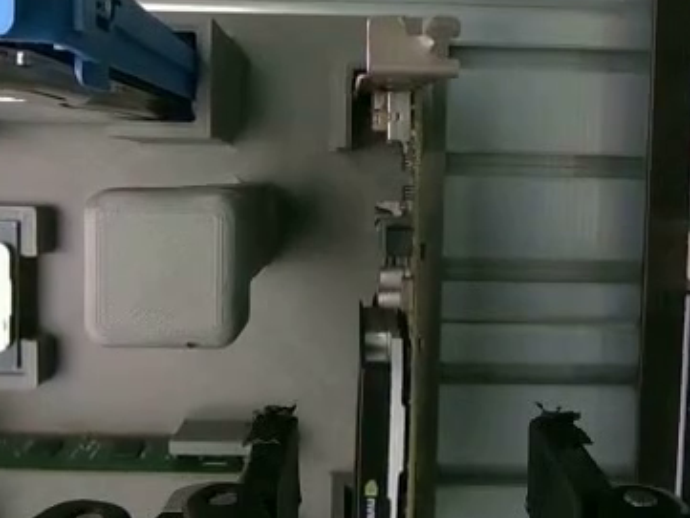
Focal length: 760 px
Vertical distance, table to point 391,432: 8.1 centimeters
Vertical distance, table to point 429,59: 12.4 centimeters
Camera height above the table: 28.1 centimeters
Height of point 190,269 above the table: 14.6 centimeters
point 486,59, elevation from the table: 0.0 centimeters
